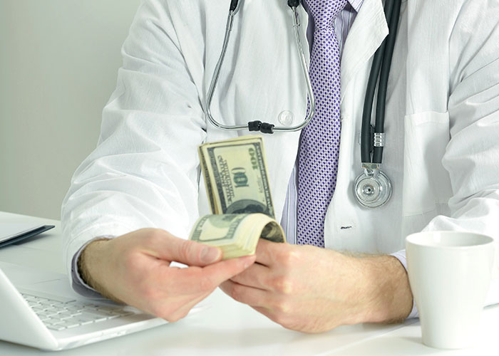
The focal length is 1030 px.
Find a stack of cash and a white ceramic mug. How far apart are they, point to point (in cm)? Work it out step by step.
Stack of cash: pixel (236, 197), depth ≈ 96.8 cm
White ceramic mug: pixel (450, 284), depth ≈ 89.4 cm
Gap across the image ≈ 20.1 cm
Depth gap = 96.8 − 89.4 = 7.4 cm
Total distance = √(gap across the image² + depth gap²) = √(20.1² + 7.4²) = 21.4 cm
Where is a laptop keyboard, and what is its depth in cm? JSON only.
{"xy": [71, 312], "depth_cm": 97.3}
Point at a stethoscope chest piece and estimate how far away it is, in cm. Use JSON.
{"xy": [372, 187], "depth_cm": 135.0}
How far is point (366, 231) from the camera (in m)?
1.37
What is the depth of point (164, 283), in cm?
91.8
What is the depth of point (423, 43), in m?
1.32
